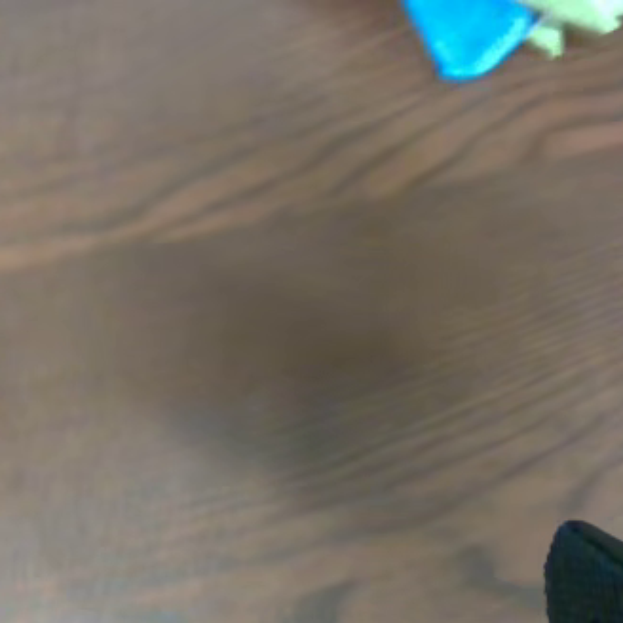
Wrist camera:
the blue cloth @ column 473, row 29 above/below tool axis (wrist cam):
Up 8.8 centimetres
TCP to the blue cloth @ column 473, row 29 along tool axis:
33.5 centimetres
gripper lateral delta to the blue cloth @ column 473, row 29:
Right 13.4 centimetres
